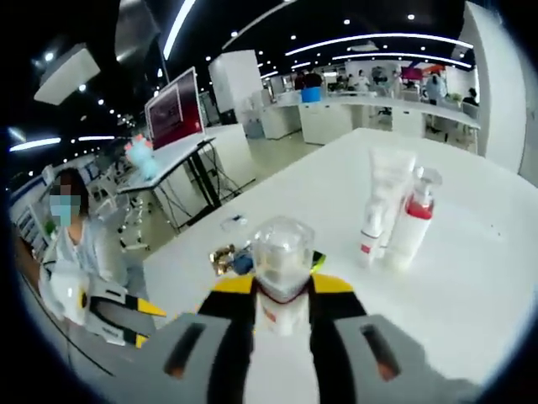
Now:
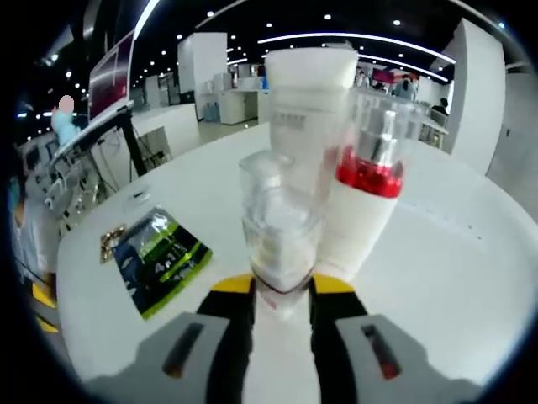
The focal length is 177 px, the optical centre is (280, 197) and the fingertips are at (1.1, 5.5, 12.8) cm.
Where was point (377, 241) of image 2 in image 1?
[419, 246]
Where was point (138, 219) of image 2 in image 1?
[248, 238]
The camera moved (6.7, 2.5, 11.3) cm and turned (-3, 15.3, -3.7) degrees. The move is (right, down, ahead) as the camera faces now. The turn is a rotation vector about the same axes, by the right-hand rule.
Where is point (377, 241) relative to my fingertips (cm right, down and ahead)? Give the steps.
Match in image 1: (419, 246)
Lens distortion: too large to triangulate
Estimated depth ≈ 19.6 cm
Right of the camera ≈ 12.2 cm
Down from the camera ≈ 5.7 cm
Offset = (right, down, depth) − fingertips = (12.2, 5.7, 19.6) − (1.1, 5.5, 12.8) = (11.1, 0.2, 6.8) cm
If I closed now, would that point be between the fingertips? no
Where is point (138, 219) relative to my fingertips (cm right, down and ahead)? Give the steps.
Match in image 1: (248, 238)
Lens distortion: too large to triangulate
Estimated depth ≈ 22.1 cm
Right of the camera ≈ -23.8 cm
Down from the camera ≈ 3.7 cm
Offset = (right, down, depth) − fingertips = (-23.8, 3.7, 22.1) − (1.1, 5.5, 12.8) = (-24.9, -1.8, 9.3) cm
If I closed now, would that point be between the fingertips? no
